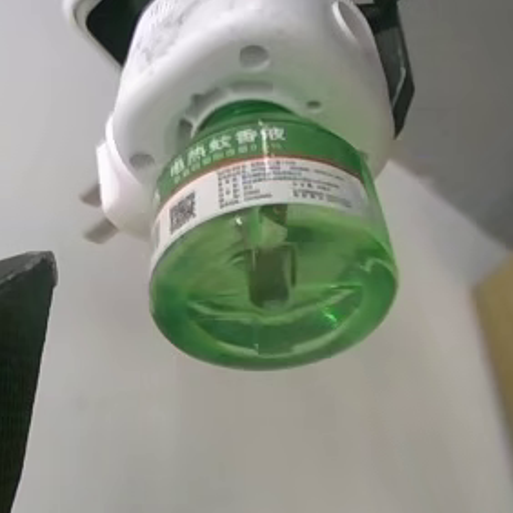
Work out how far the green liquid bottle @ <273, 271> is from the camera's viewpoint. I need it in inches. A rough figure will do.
5 inches.

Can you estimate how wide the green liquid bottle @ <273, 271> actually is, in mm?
38 millimetres.

